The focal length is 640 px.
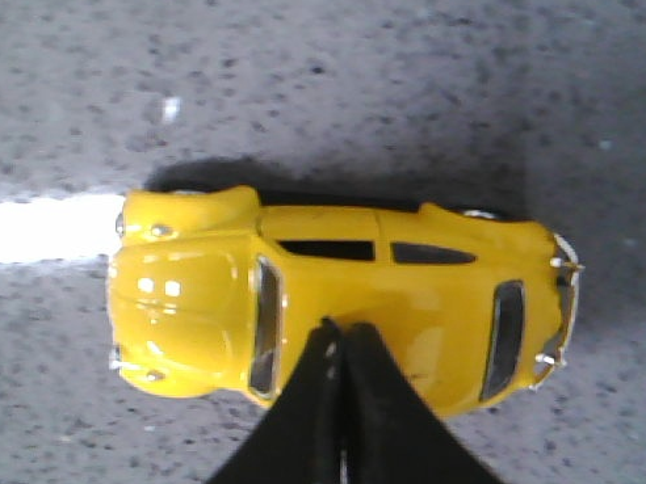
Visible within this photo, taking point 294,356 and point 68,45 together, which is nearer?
point 294,356

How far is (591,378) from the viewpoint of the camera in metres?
0.173

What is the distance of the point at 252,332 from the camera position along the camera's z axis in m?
0.128

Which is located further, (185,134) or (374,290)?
(185,134)

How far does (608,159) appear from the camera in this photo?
0.512 feet

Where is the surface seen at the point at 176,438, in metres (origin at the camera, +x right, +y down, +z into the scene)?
(-0.038, 0.051, 0.175)

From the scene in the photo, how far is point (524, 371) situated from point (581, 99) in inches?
2.63

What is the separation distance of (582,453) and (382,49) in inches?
4.80

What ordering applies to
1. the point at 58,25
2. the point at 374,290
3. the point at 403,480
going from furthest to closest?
1. the point at 58,25
2. the point at 374,290
3. the point at 403,480

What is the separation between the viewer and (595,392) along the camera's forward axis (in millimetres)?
174

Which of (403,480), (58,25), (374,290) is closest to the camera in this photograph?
(403,480)

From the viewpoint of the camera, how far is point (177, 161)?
0.508ft

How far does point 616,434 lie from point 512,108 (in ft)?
0.312

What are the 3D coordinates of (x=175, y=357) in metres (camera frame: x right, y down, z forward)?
(-0.030, 0.023, 0.133)

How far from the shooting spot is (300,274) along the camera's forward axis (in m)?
0.125

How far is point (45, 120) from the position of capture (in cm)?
15.2

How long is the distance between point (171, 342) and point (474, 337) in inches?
2.39

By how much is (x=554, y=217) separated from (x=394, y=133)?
0.046 metres

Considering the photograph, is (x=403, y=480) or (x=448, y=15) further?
(x=448, y=15)

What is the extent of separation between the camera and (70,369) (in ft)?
0.554

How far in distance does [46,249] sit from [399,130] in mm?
90

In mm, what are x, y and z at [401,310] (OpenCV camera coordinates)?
(15, 13, 125)

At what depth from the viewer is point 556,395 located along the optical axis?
0.174m
